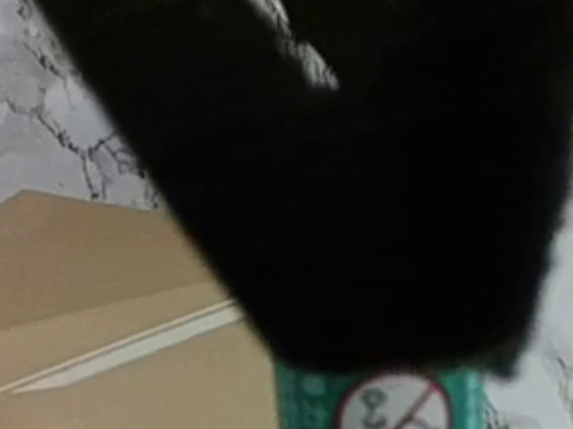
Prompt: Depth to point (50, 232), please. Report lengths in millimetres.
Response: 290 mm.

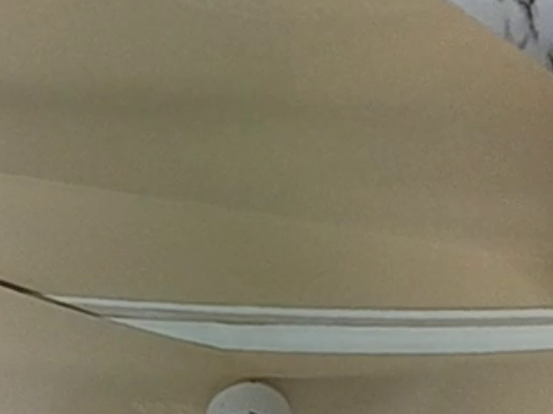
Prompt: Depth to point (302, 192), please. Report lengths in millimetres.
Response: 111 mm.

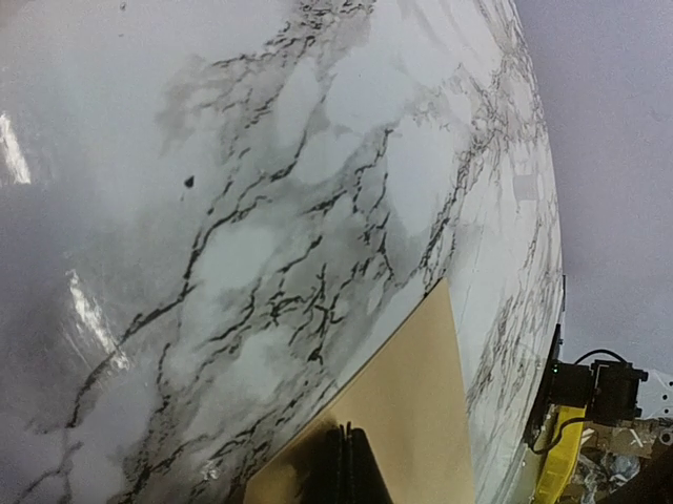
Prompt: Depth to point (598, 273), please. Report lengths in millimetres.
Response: 517 mm.

